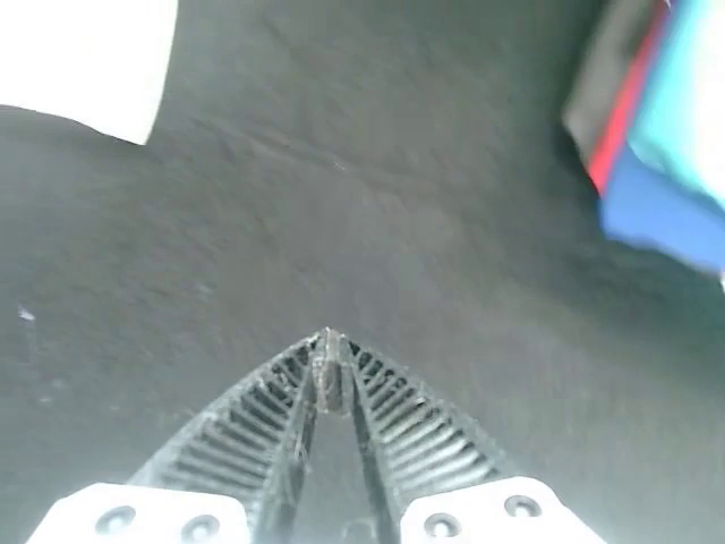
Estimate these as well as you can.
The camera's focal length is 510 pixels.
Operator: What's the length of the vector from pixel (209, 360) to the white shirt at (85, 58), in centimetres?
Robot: 13.7
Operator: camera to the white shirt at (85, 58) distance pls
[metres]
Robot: 0.217
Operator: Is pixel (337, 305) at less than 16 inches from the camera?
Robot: Yep
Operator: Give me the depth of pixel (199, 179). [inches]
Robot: 8.7
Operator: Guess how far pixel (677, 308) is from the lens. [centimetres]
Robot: 24.0
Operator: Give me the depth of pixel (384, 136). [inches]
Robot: 9.1
